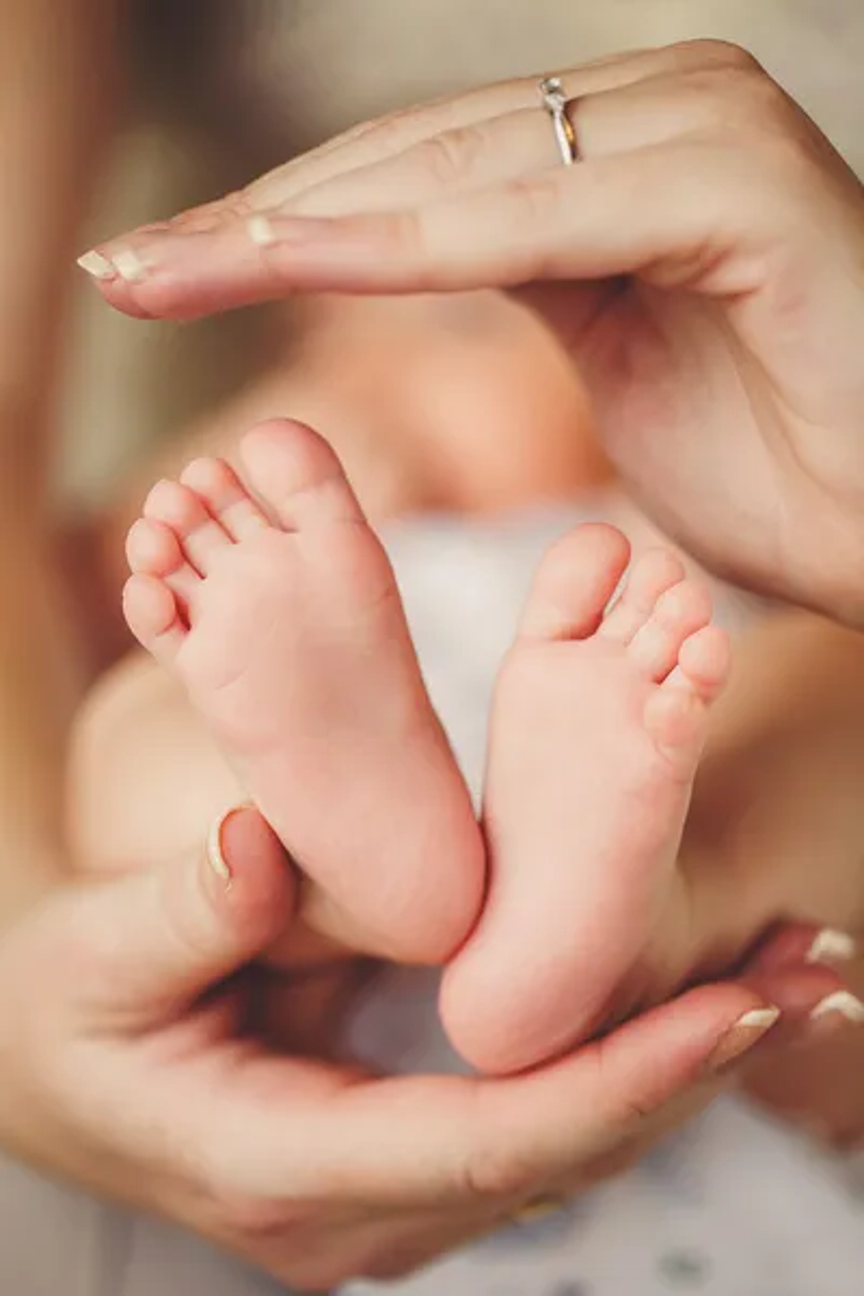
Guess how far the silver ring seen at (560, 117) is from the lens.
30.8 centimetres.

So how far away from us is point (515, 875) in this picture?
31.2 centimetres.

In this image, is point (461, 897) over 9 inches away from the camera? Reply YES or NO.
YES.

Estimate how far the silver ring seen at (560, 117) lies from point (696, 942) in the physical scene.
12.3 centimetres.

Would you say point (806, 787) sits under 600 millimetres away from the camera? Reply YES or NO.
YES.

